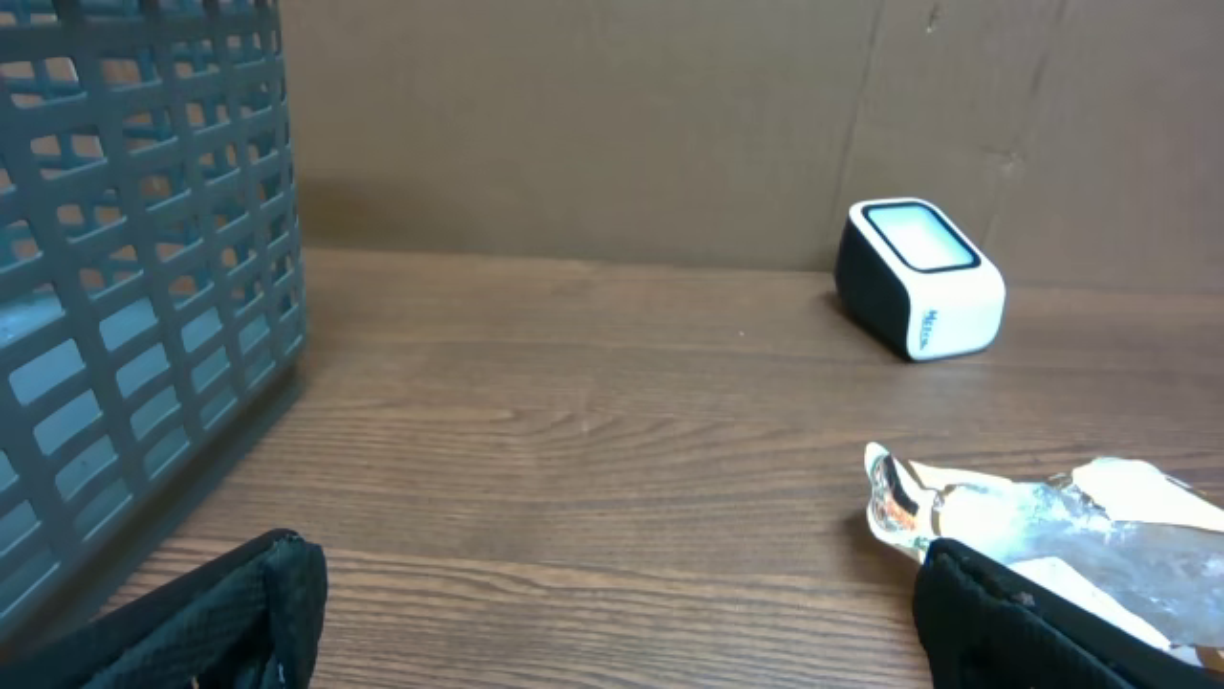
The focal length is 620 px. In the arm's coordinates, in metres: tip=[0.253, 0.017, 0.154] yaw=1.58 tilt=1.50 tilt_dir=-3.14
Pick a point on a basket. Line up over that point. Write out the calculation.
Basket: pixel (155, 326)
Spot straight below the gripper: below the image
Error right in the image: about -0.192 m
Error up in the image: about 0.166 m
Image right, in the arm's axes = (cos(yaw), sin(yaw)) = (cos(1.58), sin(1.58)) = (-0.009, 1.000)
Image up, in the arm's axes = (-sin(yaw), cos(yaw)) = (-1.000, -0.009)
Move = error right * image right + error up * image up = -0.192 * (-0.009, 1.000) + 0.166 * (-1.000, -0.009) = (-0.164, -0.193) m
Target = tip + move = (0.253, 0.017) + (-0.164, -0.193) = (0.089, -0.176) m
Length of the move = sqrt((-0.164)^2 + (-0.193)^2) = 0.253 m
Lined up to begin with (within 0.02 m)? 0.253 >= 0.02, so no
